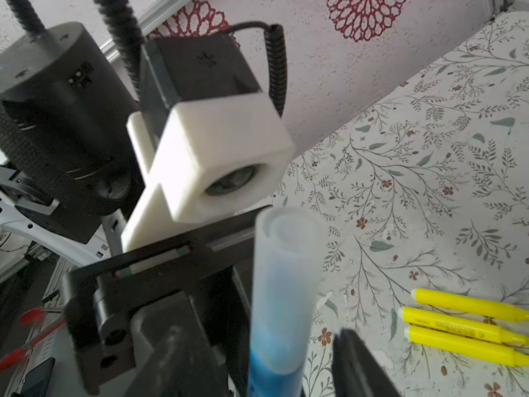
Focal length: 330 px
how far is the yellow pen @ 451,324 off the gripper centerline, left or right in centimeters?
right by 20.0 centimetres
how much further does the gripper need to advance to be level with the yellow pen @ 451,324
I need it in centimeters.
18.2 centimetres
